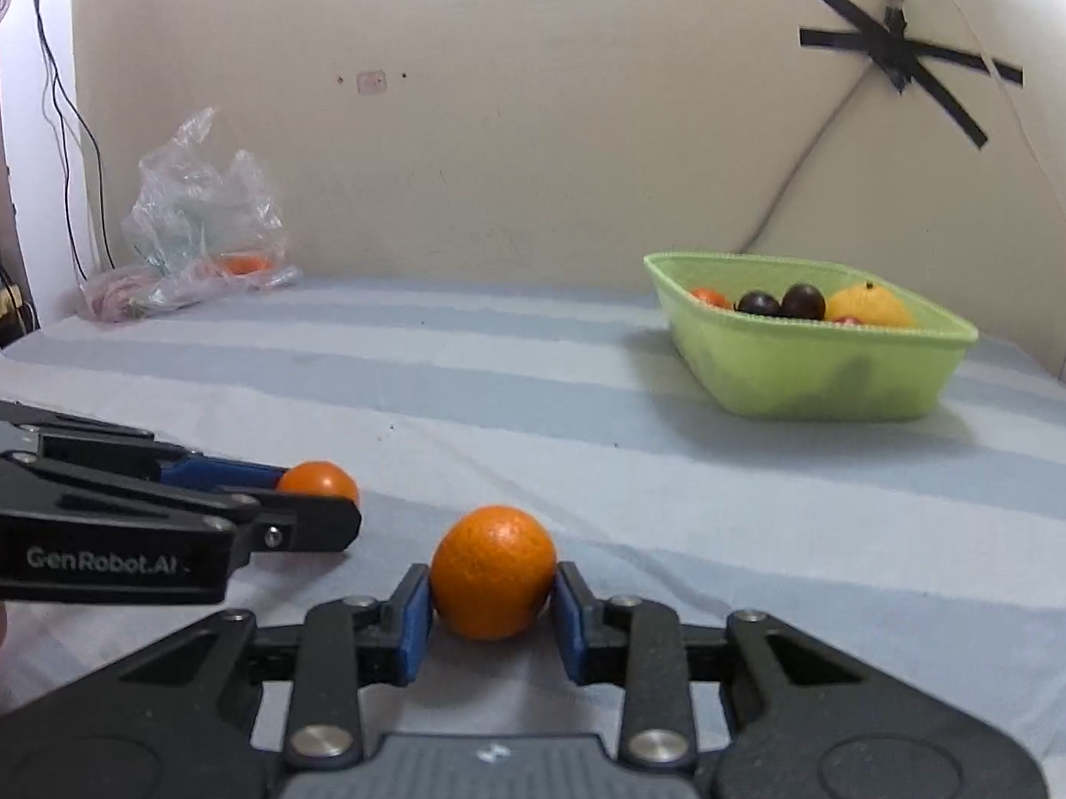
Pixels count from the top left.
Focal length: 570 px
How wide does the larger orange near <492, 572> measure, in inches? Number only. 1.2
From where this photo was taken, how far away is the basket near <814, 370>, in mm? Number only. 225
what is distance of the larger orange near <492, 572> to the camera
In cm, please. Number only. 12.9
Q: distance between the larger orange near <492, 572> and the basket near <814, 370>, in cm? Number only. 18.4
